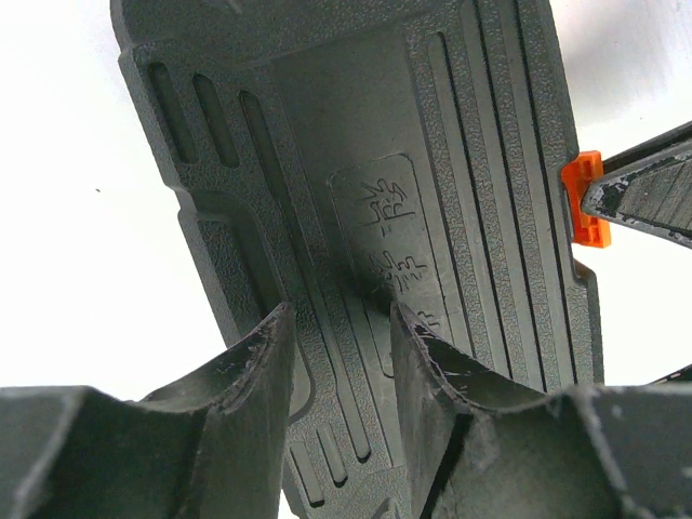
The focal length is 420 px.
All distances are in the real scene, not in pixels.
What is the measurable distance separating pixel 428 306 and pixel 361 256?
0.031m

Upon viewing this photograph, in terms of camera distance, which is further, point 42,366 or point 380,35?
point 42,366

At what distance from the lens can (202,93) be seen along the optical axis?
130mm

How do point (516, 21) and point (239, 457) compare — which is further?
point (516, 21)

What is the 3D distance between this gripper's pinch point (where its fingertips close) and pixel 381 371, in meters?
0.028

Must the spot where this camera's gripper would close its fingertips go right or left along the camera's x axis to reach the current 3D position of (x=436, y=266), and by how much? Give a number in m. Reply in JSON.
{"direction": "right", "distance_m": 0.033}

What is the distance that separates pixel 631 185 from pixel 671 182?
11mm

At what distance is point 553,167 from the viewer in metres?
0.140

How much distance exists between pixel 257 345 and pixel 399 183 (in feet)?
0.234

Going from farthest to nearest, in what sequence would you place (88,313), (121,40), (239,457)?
(88,313) → (121,40) → (239,457)

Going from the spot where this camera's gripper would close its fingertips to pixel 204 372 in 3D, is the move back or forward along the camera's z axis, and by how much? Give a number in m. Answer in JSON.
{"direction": "back", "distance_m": 0.063}

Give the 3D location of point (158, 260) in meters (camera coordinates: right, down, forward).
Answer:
(-0.096, 0.000, 0.210)

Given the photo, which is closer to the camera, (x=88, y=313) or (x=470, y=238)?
(x=470, y=238)

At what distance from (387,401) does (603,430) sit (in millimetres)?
136

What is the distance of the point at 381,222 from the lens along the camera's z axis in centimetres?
14.3

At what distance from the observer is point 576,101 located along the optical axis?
0.199 metres

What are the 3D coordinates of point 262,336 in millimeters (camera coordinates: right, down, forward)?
(-23, 20, 109)

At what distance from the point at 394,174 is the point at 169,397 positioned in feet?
0.319

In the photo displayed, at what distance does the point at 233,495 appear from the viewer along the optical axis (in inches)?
2.76

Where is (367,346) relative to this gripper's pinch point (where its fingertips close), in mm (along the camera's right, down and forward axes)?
(9, 13, 6)

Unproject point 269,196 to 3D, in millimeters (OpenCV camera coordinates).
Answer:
(-26, -21, 139)

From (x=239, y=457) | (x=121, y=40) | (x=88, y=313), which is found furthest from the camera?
(x=88, y=313)

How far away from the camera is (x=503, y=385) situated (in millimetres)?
77

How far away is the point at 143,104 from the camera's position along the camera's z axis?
129mm

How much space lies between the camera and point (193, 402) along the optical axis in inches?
2.61

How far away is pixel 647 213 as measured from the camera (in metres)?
0.142

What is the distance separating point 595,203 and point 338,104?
97 mm
